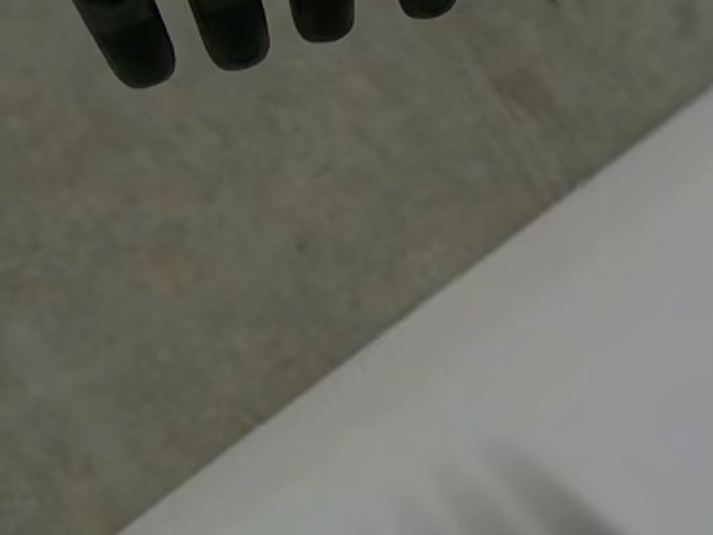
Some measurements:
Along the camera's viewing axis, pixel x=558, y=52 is 0.661 meters out.
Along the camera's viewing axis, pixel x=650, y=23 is 0.674 meters out.
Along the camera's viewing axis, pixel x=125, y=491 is 0.641 meters out.
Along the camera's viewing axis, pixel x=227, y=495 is 0.550 meters out.
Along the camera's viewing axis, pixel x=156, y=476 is 0.644 meters out.
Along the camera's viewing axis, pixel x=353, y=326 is 0.658 meters out.
